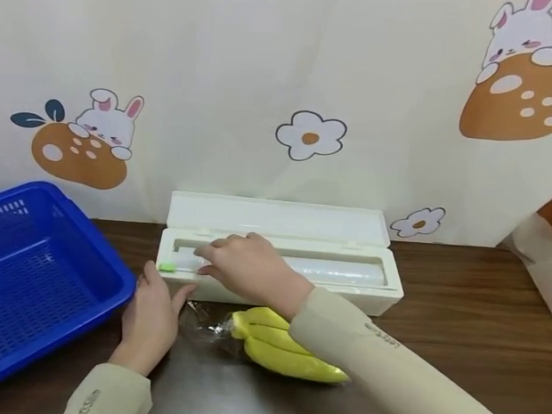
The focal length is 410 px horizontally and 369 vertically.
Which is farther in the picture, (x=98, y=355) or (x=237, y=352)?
(x=237, y=352)

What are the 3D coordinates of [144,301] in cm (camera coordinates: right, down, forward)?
(-15.7, 12.6, 47.3)

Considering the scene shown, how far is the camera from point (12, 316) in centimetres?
51.8

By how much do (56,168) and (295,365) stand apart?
0.441 meters

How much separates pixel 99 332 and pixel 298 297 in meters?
0.262

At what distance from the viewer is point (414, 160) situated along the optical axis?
0.606 metres

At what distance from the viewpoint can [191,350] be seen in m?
0.539

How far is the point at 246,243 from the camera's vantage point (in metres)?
0.482

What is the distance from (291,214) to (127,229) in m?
0.358

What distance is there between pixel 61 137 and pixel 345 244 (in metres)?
0.433

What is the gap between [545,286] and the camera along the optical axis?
740mm

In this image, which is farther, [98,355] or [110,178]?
[110,178]

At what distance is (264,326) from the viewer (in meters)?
0.533

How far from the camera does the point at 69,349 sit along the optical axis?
19.17 inches

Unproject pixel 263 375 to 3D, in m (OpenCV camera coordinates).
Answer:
(-0.016, 0.247, 0.537)

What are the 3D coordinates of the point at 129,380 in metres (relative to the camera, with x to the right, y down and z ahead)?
(-0.145, 0.192, 0.390)

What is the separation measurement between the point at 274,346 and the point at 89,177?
36.4 cm

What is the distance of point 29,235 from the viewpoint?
1.941 ft

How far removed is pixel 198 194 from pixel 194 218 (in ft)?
0.152

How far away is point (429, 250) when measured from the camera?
78.5 centimetres
